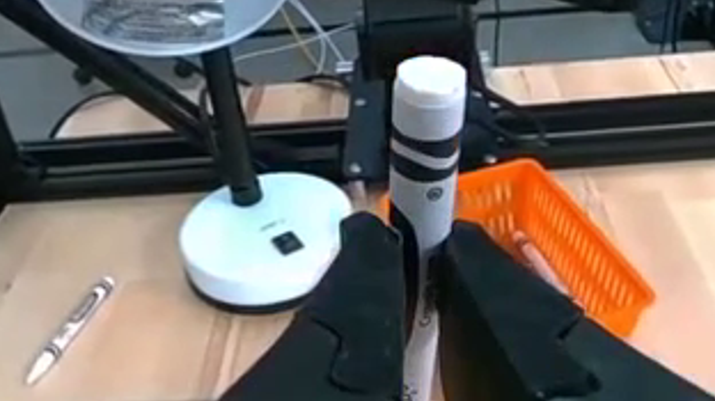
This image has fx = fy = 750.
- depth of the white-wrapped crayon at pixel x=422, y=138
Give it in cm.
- Its depth is about 9.5 cm.
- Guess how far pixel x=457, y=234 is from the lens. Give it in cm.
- Depth: 9.9 cm.
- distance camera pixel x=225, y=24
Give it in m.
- Close to 0.413 m.
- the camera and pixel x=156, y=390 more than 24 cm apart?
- yes
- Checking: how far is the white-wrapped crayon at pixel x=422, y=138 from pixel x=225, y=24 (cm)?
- Approximately 34.1 cm.
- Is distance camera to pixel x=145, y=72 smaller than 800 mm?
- yes
